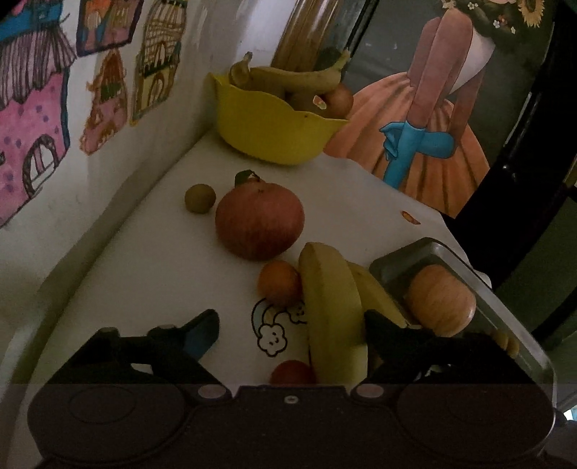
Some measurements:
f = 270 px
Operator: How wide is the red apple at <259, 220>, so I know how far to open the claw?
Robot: approx. 67 millimetres
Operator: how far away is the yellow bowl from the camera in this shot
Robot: approx. 304 millimetres
